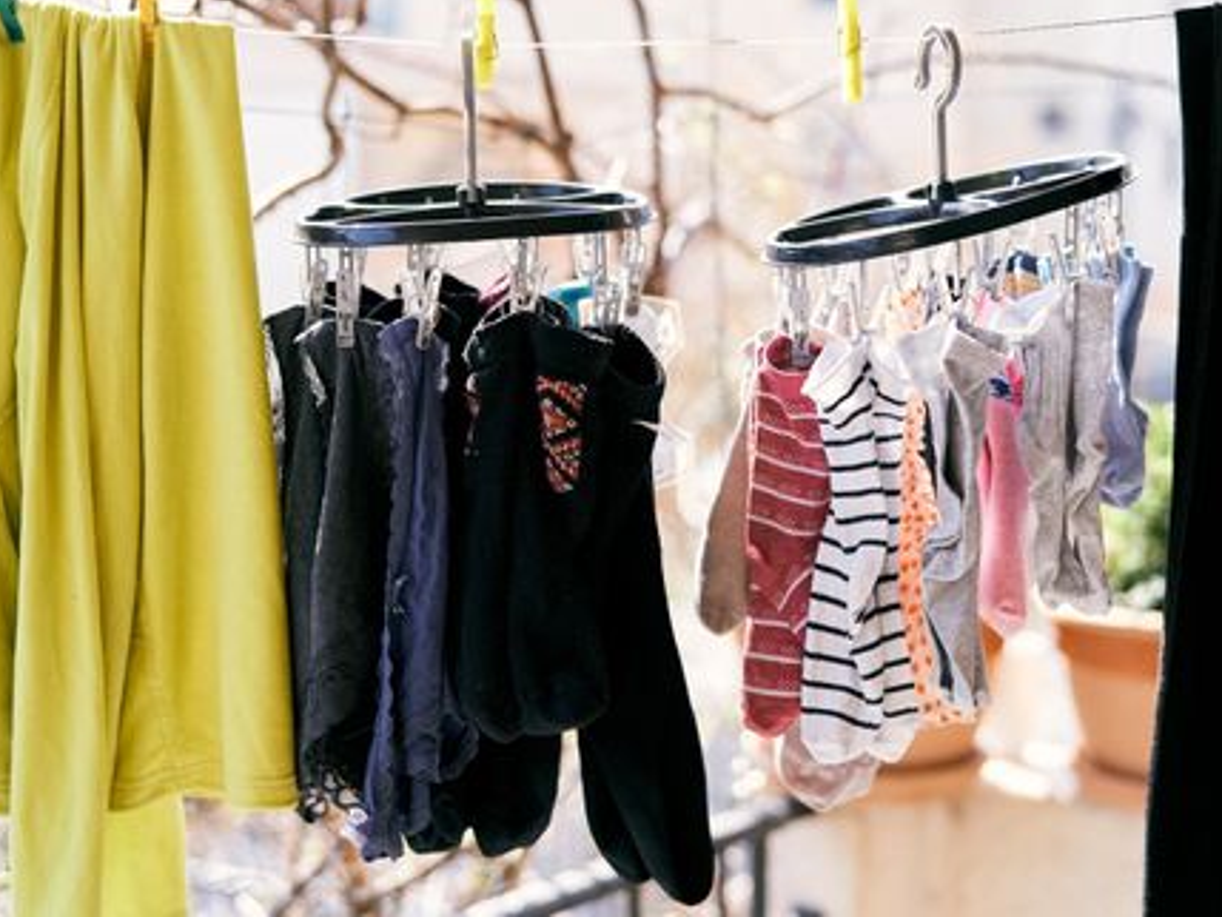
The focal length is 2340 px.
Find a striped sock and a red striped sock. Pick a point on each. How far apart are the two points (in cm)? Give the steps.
Striped sock: at (855, 565), depth ≈ 156.5 cm
Red striped sock: at (781, 536), depth ≈ 160.9 cm
Gap in the image plane ≈ 4.9 cm
Depth gap = 160.9 - 156.5 = 4.4 cm
Distance = √(gap in the image plane² + depth gap²) = √(4.9² + 4.4²) = 6.6 cm
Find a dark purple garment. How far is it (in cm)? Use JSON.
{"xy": [414, 602], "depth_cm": 151.1}
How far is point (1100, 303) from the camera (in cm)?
159.5
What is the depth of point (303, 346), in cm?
153.7
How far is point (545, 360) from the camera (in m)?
1.489
